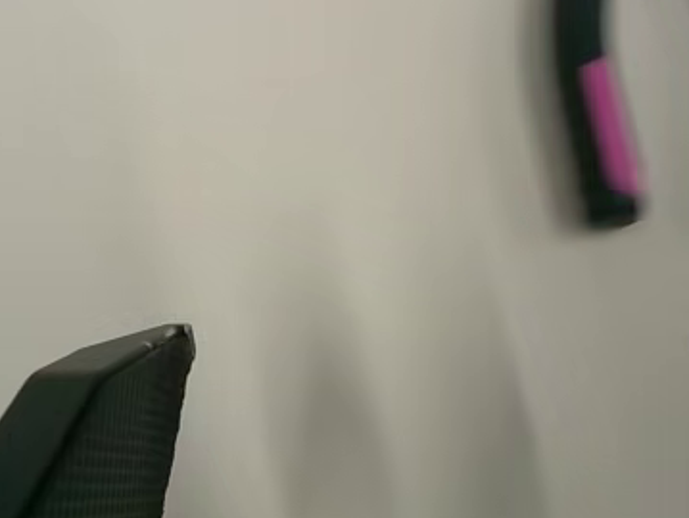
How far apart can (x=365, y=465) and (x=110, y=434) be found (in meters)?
0.091

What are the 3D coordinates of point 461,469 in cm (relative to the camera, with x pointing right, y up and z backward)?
(2.4, -4.4, -15.3)

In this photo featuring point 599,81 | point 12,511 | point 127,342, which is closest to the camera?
point 12,511

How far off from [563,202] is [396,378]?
0.054 metres

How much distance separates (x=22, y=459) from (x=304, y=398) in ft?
0.329

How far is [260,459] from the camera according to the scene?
0.159 metres

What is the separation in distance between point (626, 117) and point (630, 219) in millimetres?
33

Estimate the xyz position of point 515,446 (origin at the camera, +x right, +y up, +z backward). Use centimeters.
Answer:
(3.5, -3.9, -15.2)

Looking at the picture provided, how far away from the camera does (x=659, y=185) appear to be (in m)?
0.164

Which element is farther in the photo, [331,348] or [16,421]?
[331,348]

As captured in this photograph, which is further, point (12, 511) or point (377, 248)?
point (377, 248)

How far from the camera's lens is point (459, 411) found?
156 mm

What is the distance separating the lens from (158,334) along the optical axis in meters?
0.096

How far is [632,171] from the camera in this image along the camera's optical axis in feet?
0.488

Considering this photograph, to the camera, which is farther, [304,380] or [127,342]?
[304,380]

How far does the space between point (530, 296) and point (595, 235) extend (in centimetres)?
2.0

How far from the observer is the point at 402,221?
0.551 ft

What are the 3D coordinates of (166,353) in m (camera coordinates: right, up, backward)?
(-0.022, -0.012, -0.093)

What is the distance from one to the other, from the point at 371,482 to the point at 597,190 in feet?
0.249

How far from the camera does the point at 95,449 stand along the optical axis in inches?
2.77

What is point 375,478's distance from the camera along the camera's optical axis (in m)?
0.156

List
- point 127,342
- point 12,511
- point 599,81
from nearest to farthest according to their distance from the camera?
point 12,511, point 127,342, point 599,81

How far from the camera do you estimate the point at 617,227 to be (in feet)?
0.528
